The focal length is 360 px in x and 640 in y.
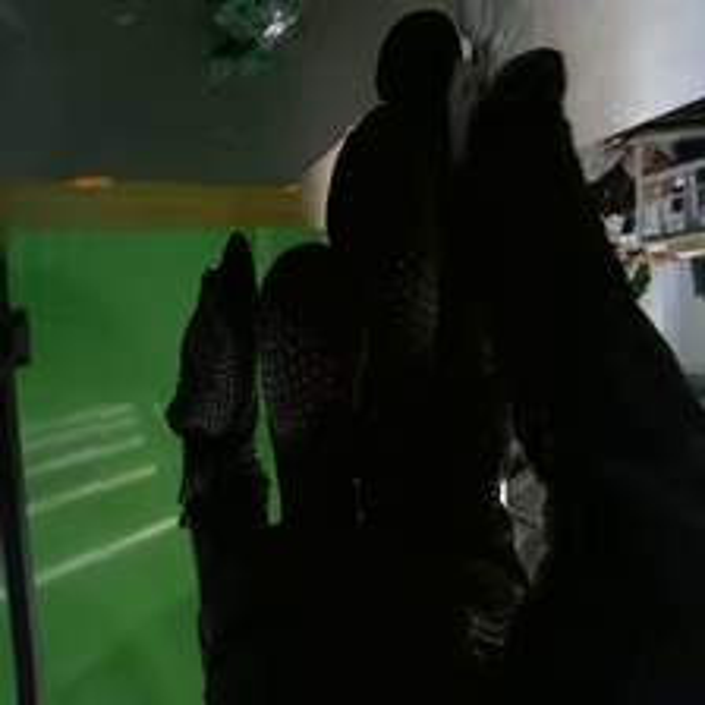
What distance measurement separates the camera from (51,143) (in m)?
0.210

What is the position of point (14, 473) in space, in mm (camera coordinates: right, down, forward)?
(-320, 65, 331)

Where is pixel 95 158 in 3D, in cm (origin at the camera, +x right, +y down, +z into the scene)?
(-17.2, -7.1, 23.3)

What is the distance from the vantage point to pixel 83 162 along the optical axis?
235 mm

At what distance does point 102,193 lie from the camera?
28.0cm

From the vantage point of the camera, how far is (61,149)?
0.217 m

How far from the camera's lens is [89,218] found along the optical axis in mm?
319

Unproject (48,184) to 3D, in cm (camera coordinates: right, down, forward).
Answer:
(-21.8, -6.6, 25.0)

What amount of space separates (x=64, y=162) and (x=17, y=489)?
0.218 metres

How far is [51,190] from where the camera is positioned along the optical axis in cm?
25.7

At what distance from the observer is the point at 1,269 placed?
34.5cm

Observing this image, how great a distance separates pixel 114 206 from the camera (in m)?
0.304

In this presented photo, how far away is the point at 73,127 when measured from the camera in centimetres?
20.3
